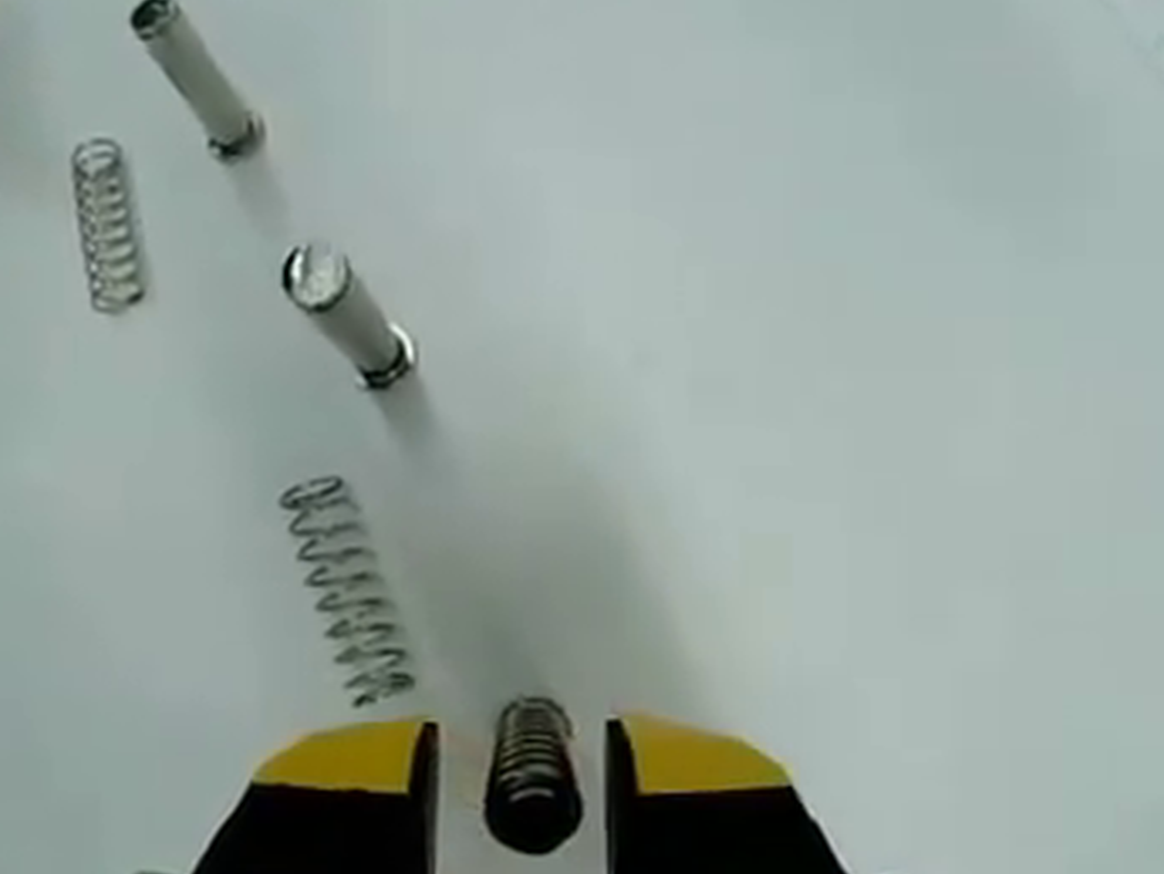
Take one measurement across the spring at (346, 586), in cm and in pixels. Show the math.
True span ≈ 5.3 cm
Edge pixels: (310, 480), (385, 697)
Span in the image = √((385 - 310)² + (697 - 480)²) = 230 px
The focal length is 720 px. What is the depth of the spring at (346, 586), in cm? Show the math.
Distance = focal length · true span / span in the image = 720 · 5.3 / 230 = 16.6 cm
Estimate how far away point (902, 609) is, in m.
0.151
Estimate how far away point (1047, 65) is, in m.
0.182
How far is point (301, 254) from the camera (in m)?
0.112
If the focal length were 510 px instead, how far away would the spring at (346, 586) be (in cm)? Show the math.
Distance = focal length · true span / span in the image = 510 · 5.3 / 230 = 11.8 cm
